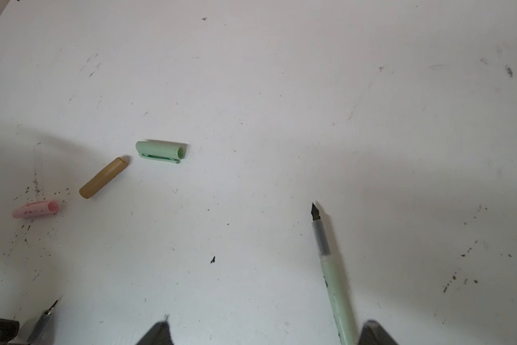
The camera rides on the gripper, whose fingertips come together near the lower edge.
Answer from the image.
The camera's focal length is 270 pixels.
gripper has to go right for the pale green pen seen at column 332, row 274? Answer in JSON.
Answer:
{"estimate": true}
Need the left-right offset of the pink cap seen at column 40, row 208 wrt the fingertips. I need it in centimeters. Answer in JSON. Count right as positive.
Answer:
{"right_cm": -25.0}
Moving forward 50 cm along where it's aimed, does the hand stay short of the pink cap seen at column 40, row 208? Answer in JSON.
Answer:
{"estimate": false}
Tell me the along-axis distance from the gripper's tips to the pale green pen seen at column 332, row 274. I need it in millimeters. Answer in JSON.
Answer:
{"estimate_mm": 89}
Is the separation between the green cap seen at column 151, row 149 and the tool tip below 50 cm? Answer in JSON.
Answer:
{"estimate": true}
